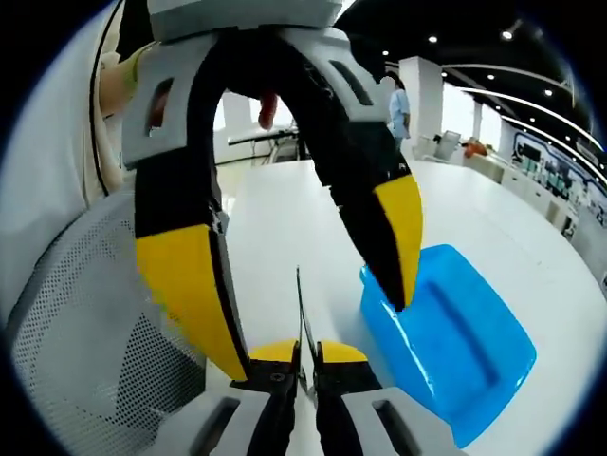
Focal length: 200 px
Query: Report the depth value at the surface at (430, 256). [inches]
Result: 7.1 inches
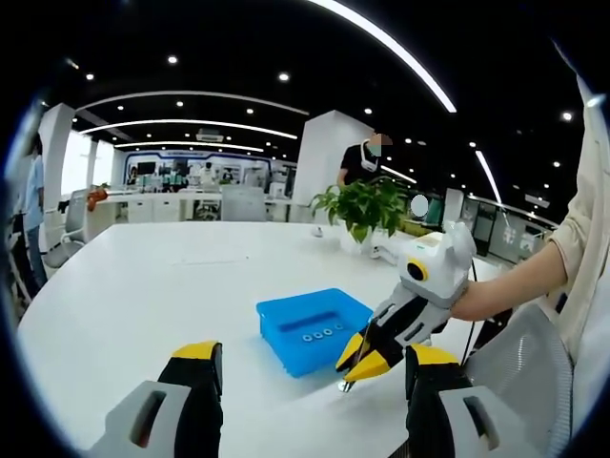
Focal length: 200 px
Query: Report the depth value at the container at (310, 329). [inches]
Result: 12.7 inches
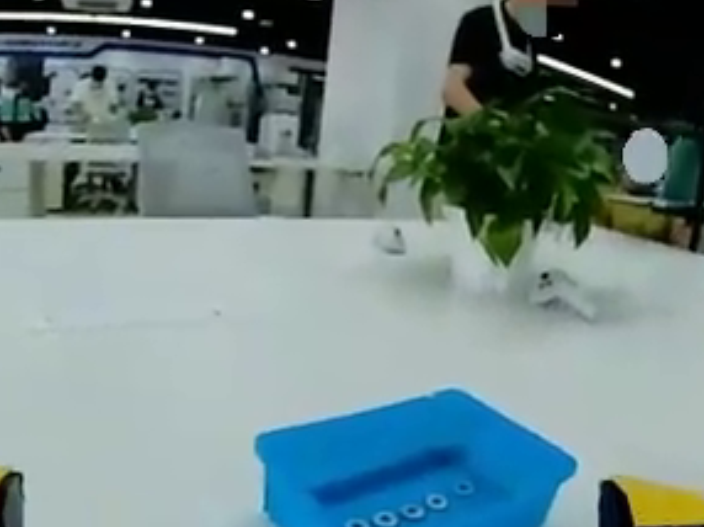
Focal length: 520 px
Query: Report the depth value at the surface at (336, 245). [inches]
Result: 41.0 inches
